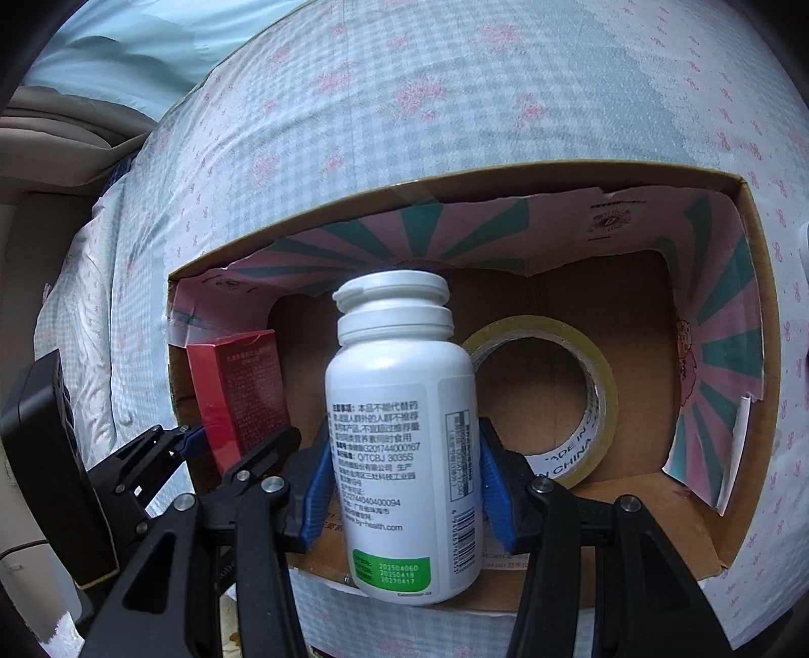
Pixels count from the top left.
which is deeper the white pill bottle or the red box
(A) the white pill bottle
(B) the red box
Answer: B
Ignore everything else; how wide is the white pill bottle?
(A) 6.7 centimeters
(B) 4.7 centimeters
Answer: B
